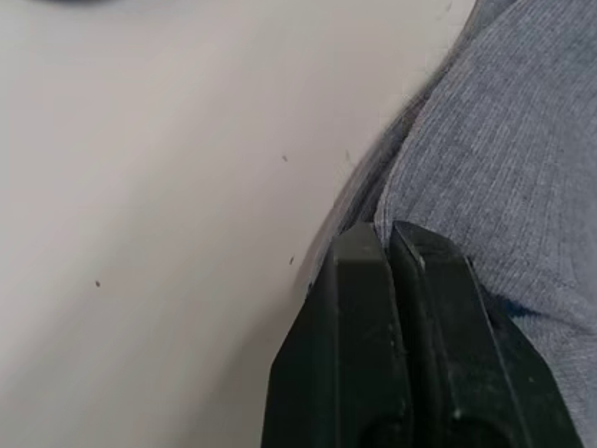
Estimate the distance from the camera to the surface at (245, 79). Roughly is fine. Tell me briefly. Estimated at 16 cm.
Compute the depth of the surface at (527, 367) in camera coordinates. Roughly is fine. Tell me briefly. Depth: 6 cm.
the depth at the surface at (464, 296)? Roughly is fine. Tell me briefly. That's 7 cm.
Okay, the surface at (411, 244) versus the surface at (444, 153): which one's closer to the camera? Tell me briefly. The surface at (411, 244).
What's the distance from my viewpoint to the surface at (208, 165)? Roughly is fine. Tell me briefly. 15 cm from the camera.
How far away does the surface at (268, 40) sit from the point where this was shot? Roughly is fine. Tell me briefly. 16 cm from the camera.
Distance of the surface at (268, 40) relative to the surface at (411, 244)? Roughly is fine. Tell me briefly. Looks like 10 cm.
